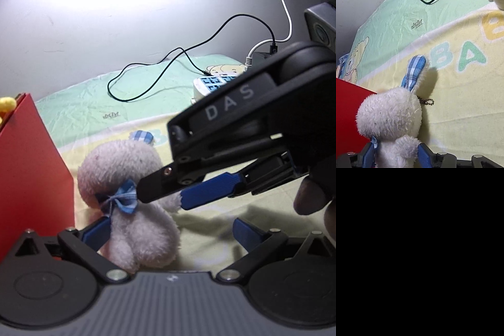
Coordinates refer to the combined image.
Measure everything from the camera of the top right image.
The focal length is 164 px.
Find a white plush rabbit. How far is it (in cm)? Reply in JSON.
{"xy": [390, 130], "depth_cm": 13.4}
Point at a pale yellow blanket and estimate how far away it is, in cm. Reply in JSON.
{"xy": [494, 104], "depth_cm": 12.7}
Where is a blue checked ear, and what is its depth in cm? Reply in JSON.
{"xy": [415, 69], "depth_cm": 16.8}
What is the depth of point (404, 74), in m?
0.254
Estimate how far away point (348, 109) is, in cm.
23.2
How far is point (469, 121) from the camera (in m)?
0.144
